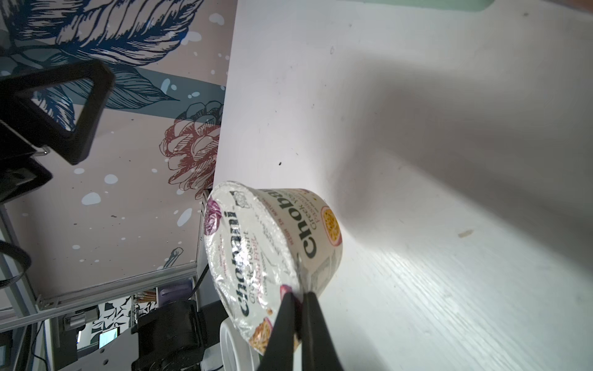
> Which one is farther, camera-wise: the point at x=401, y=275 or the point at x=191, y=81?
the point at x=191, y=81
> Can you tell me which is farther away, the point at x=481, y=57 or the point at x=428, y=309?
the point at x=428, y=309
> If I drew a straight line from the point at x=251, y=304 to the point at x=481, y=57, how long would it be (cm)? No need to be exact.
17 centimetres
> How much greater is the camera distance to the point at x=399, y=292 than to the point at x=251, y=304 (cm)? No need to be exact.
3 centimetres
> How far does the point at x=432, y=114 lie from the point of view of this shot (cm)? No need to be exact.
12 centimetres
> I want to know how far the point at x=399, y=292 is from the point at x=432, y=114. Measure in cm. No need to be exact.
11 centimetres
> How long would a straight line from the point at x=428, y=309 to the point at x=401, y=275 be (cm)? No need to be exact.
2 centimetres
